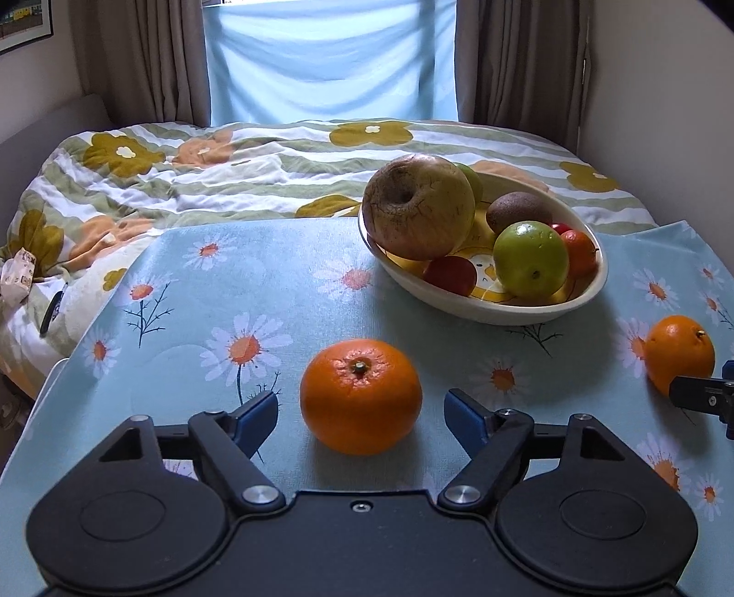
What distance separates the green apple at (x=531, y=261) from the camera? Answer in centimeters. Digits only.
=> 19.3
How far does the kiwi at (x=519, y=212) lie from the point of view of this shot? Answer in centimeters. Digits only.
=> 24.8
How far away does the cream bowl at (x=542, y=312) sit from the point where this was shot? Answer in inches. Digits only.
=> 6.9
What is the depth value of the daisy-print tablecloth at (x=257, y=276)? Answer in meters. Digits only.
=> 0.258
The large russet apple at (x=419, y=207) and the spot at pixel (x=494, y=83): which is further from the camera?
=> spot at pixel (x=494, y=83)
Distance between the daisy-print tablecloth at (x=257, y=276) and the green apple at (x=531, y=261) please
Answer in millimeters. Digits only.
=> 198
